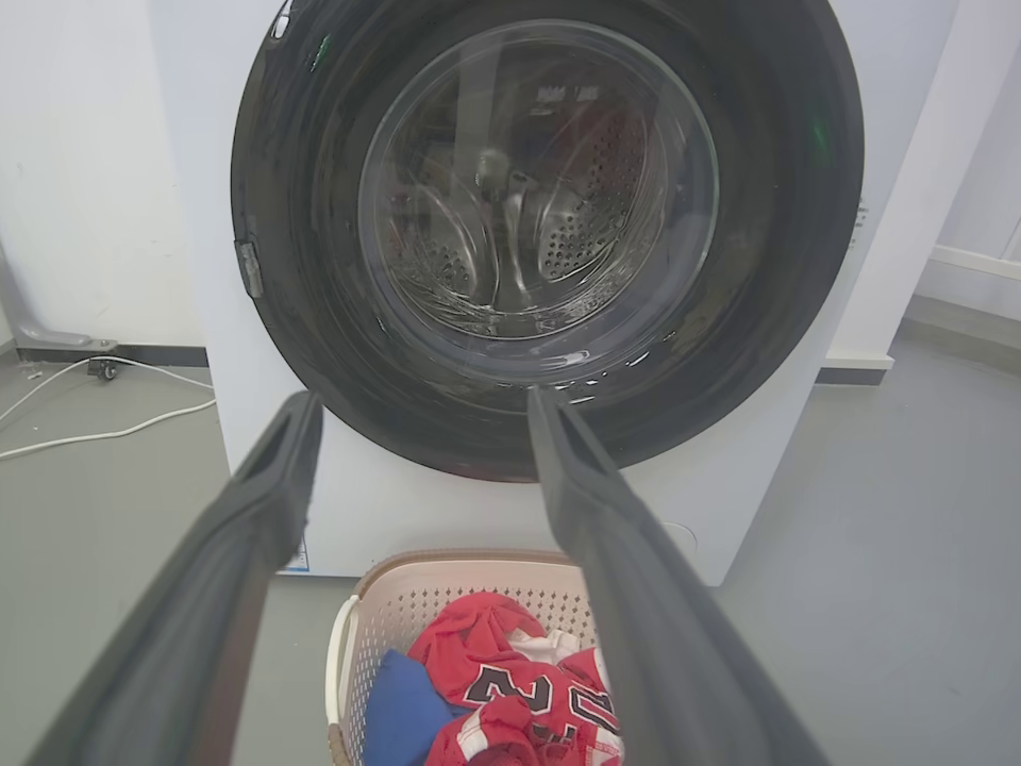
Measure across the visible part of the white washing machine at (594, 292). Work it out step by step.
True size ≈ 59.8 cm
Edges: (197, 292), (849, 292)
Size in the image = 849 - 197 = 652 px
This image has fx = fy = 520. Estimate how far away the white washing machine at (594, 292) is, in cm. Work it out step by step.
Depth = focal length × true size / size in the image = 520 × 59.8 / 652 = 47.7 cm
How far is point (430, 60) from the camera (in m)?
0.390
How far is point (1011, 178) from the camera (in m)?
1.341
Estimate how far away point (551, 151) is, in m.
0.452
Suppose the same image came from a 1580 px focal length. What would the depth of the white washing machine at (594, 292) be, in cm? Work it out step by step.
Depth = focal length × true size / size in the image = 1580 × 59.8 / 652 = 144.9 cm
